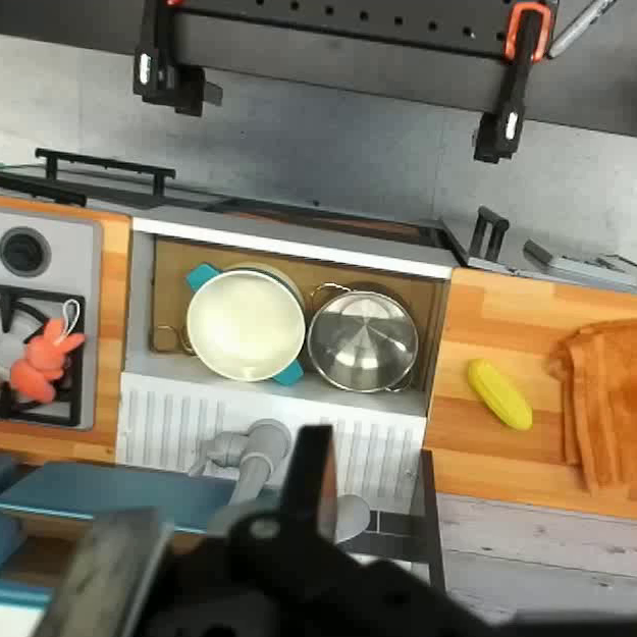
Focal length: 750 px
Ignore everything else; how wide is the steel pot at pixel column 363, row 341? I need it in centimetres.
12.4 cm
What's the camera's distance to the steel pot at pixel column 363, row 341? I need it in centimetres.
83.4 cm
